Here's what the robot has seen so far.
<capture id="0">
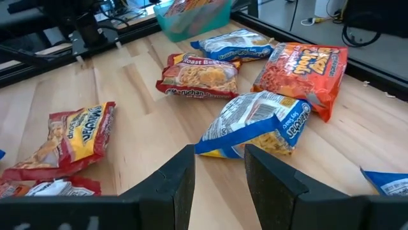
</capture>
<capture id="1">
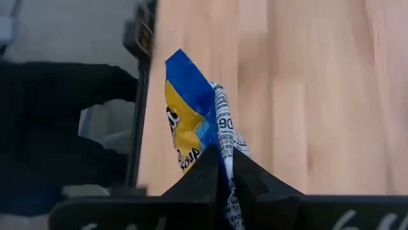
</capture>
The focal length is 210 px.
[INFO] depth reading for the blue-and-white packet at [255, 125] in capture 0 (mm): 215
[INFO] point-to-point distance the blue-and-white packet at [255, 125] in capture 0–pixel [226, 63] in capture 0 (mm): 160
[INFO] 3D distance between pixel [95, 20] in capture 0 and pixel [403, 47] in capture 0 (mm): 2246
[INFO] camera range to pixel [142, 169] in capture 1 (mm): 311
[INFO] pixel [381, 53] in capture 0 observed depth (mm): 1655
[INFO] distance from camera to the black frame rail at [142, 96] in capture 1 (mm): 341
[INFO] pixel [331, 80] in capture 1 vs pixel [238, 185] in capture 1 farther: pixel [331, 80] in capture 1
